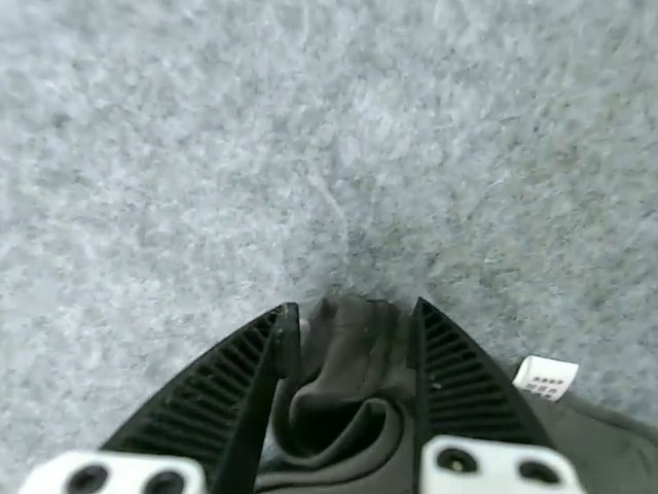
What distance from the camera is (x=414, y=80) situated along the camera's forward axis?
112mm

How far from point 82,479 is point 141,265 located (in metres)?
0.062

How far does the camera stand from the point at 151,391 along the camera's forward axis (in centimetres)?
13.8

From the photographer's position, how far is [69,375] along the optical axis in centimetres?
13.4

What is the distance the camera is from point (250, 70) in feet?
0.357

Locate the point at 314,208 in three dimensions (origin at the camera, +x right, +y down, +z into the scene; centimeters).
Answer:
(-0.1, -0.9, 12.1)

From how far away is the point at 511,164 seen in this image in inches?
4.70

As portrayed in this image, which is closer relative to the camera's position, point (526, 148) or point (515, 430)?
point (515, 430)

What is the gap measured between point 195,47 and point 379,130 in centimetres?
4.7

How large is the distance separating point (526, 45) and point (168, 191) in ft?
0.305

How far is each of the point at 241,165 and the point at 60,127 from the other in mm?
43

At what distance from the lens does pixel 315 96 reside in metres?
0.112

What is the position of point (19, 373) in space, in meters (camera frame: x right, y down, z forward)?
(-0.085, 0.037, 0.133)

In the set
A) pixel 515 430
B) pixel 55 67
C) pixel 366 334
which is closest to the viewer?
pixel 515 430

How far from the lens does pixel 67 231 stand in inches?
4.69

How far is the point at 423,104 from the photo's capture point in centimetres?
11.4

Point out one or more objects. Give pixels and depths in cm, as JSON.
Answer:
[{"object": "white label", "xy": [545, 378], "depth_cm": 14.2}]
